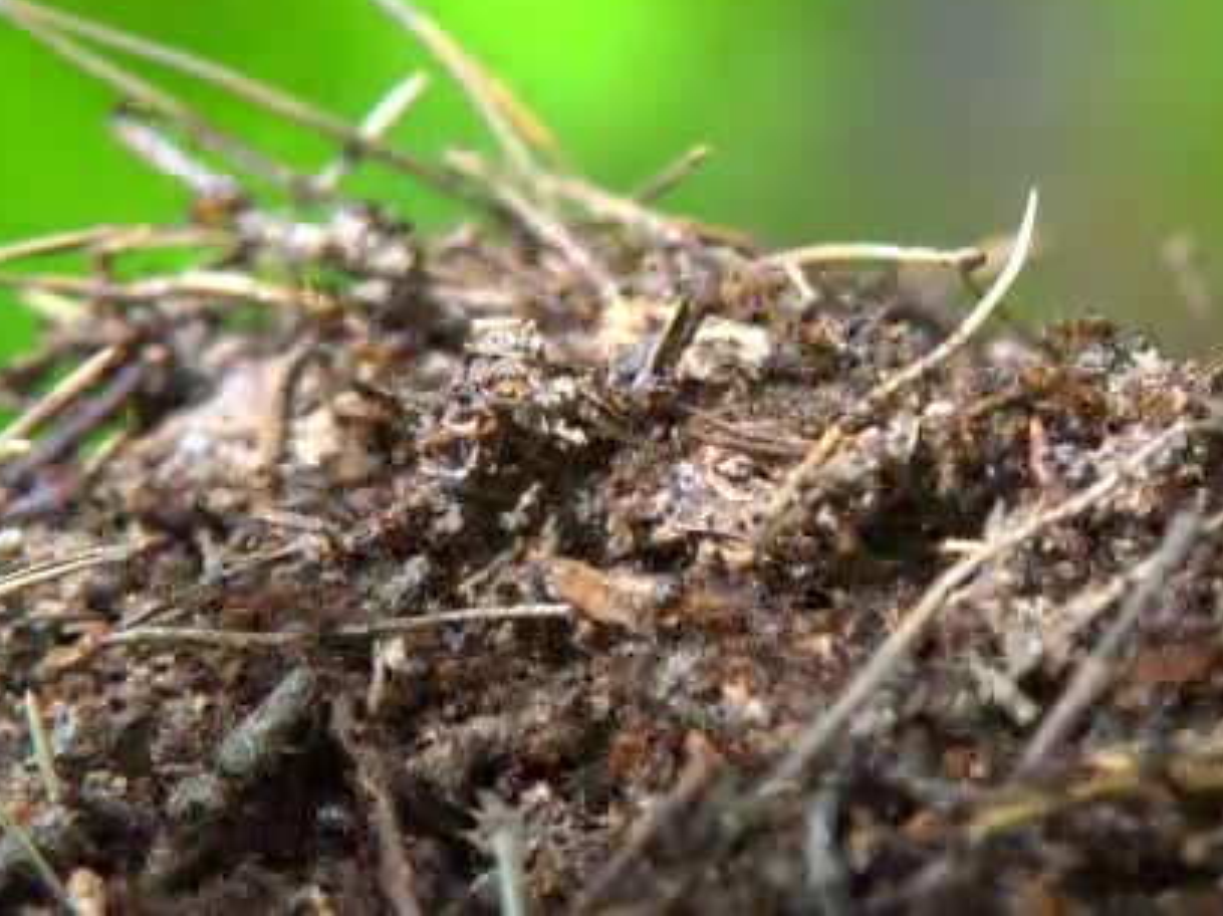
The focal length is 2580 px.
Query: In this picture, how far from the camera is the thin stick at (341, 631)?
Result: around 22.9 centimeters
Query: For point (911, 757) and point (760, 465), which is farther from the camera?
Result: point (760, 465)
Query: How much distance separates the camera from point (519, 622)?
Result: around 22.8 centimeters
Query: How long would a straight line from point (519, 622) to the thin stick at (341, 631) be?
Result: around 1.6 centimeters
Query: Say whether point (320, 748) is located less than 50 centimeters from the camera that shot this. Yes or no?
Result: yes
